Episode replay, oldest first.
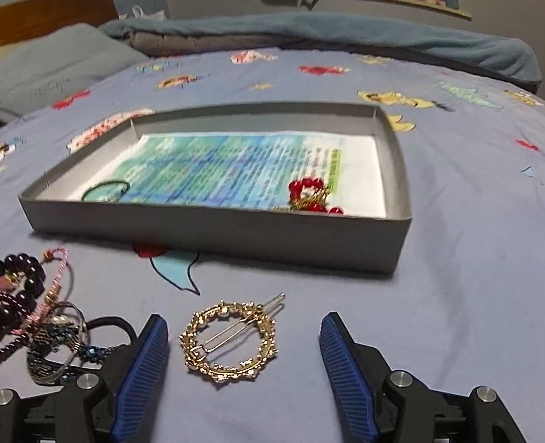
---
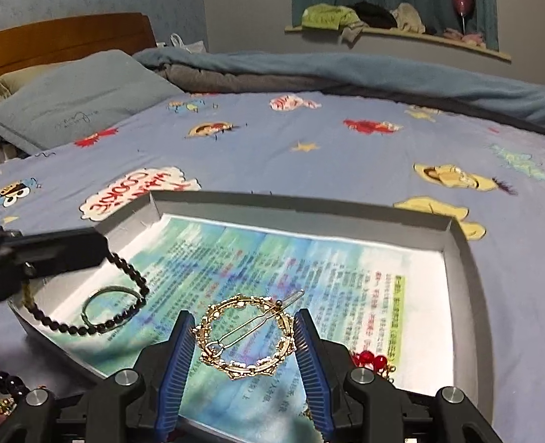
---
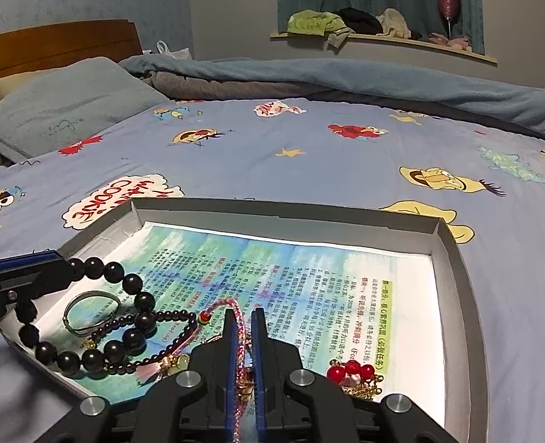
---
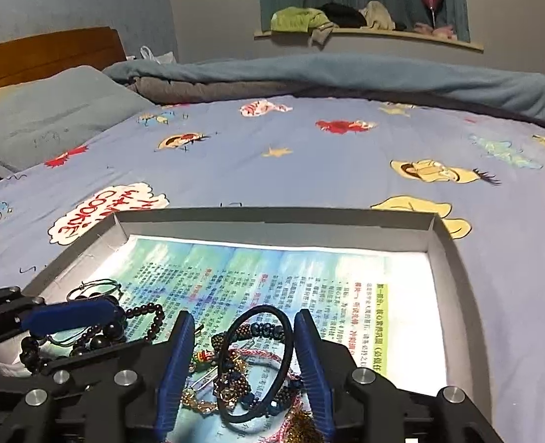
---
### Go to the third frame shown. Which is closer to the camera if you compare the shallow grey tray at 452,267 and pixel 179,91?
Going with the shallow grey tray at 452,267.

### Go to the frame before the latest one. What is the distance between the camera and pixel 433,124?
I'd say 70.6 centimeters.

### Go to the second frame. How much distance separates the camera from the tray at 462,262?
The depth is 17.8 centimeters.

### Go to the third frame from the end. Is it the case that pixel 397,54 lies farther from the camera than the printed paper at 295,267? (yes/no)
Yes.

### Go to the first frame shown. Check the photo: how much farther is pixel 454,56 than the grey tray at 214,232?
Depth difference is 63.0 centimeters.

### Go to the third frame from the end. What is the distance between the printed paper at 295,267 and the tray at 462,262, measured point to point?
My estimate is 12.2 centimeters.

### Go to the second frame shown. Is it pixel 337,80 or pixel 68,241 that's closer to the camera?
I'd say pixel 68,241.

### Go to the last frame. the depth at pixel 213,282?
About 21.7 centimeters.

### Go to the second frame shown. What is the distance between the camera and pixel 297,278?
Close to 21.7 centimeters.

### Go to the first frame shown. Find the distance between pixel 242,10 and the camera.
Estimated at 188.2 centimeters.

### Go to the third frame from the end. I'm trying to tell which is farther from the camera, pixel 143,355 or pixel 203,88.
Pixel 203,88 is deeper.

